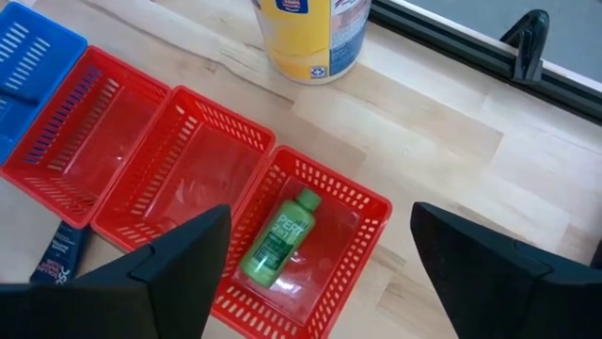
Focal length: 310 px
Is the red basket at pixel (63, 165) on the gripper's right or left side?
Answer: Left
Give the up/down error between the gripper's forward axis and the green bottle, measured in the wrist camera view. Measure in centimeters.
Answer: 10.4 centimetres down
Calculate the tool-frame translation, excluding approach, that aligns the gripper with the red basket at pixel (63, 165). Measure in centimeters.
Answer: 27.1 centimetres left, 5.7 centimetres down
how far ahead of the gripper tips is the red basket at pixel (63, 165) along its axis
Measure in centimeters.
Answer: 21.8 centimetres
